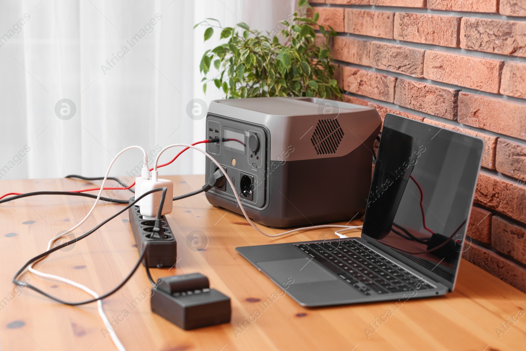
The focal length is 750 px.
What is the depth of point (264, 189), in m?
1.166
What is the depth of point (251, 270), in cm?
101.0
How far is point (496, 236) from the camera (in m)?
1.062
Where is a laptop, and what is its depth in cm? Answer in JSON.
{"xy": [389, 225], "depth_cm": 106.4}
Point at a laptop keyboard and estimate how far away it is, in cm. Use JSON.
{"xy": [362, 267], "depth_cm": 100.4}
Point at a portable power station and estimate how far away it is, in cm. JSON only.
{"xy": [292, 158], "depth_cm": 113.6}
